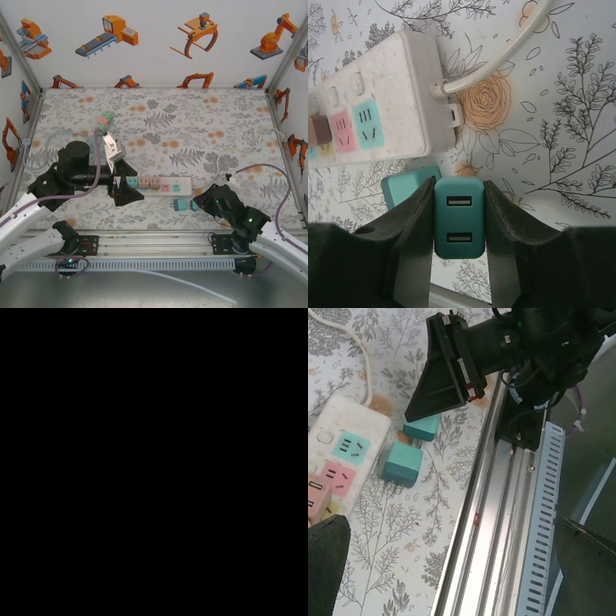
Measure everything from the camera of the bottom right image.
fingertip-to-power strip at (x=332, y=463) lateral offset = Left: 131 mm
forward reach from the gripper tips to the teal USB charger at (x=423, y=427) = 241 mm
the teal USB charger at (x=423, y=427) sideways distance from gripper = Left: 34 mm
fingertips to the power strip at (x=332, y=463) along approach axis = 167 mm
